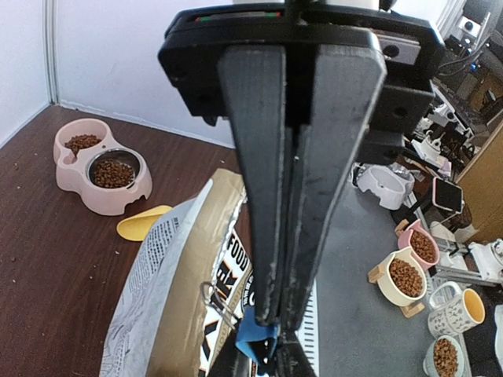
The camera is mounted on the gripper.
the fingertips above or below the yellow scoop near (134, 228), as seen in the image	Below
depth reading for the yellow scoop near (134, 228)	0.425 m
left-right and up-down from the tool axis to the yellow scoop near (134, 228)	Left by 0.221 m and down by 0.138 m
